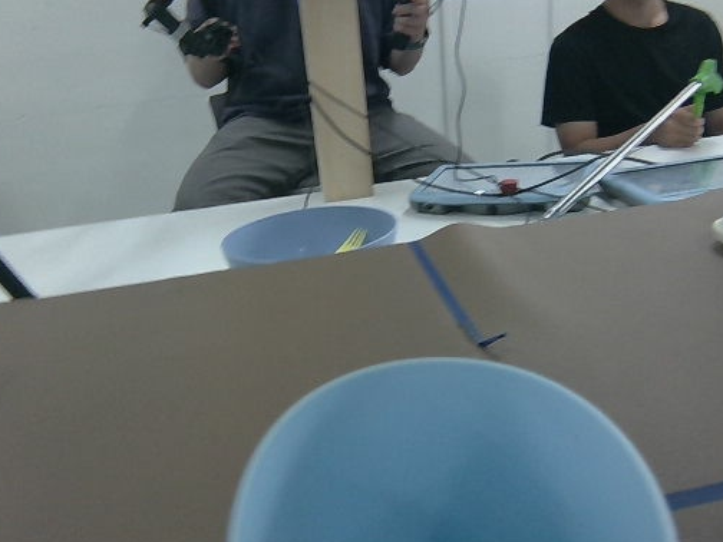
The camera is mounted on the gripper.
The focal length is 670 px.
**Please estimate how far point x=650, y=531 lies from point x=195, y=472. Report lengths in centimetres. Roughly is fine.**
Approximately 27 cm.

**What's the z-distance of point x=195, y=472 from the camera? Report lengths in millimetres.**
Around 354 mm.

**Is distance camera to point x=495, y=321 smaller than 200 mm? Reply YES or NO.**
NO

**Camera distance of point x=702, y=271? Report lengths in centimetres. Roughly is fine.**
That's 51 cm.

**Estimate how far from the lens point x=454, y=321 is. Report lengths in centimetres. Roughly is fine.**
Somewhere near 48 cm.

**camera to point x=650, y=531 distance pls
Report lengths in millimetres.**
I'd estimate 134 mm.

